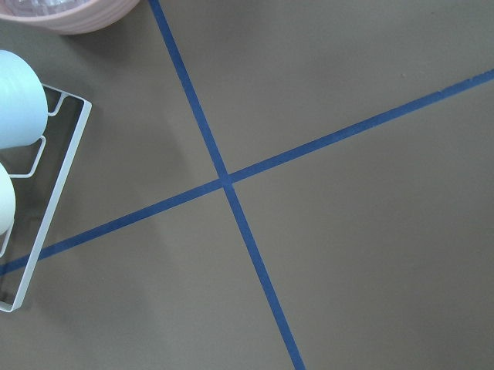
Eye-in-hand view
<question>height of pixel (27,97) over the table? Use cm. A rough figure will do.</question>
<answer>11 centimeters</answer>
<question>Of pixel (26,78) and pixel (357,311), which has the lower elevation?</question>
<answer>pixel (357,311)</answer>
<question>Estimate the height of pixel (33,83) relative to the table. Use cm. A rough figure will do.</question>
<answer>10 centimeters</answer>
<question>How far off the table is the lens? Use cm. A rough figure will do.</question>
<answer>37 centimeters</answer>
